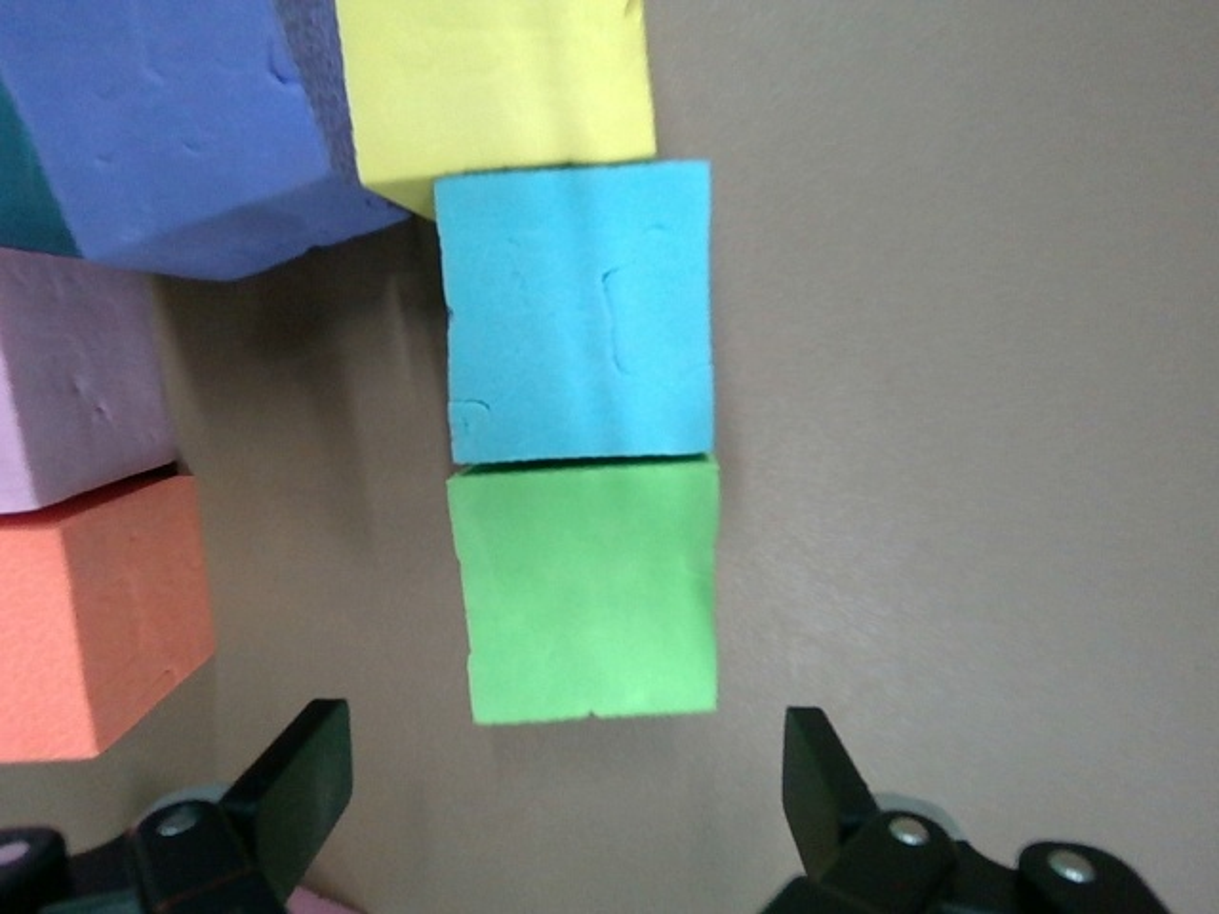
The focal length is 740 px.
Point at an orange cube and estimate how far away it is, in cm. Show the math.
Pixel: (103, 581)
Edge pixels: (107, 486), (107, 747)
Span in pixels = 747 - 486 = 261 px
True span: about 6.7 cm
Depth = focal length * true span / span in pixels = 740 * 6.7 / 261 = 19.0 cm
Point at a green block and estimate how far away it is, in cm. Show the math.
Pixel: (585, 556)
Edge pixels: (582, 462), (593, 715)
Span in pixels = sqrt((593 - 582)^2 + (715 - 462)^2) = 253 px
True span: about 6.0 cm
Depth = focal length * true span / span in pixels = 740 * 6.0 / 253 = 17.5 cm
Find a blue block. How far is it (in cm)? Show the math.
Pixel: (578, 271)
Edge pixels: (572, 168), (584, 455)
Span in pixels = sqrt((584 - 572)^2 + (455 - 168)^2) = 287 px
True span: about 6.0 cm
Depth = focal length * true span / span in pixels = 740 * 6.0 / 287 = 15.5 cm
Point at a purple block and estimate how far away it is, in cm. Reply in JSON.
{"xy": [82, 398], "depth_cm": 18.7}
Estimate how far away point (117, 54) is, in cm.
15.3
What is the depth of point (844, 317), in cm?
21.1
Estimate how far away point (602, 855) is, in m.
0.245
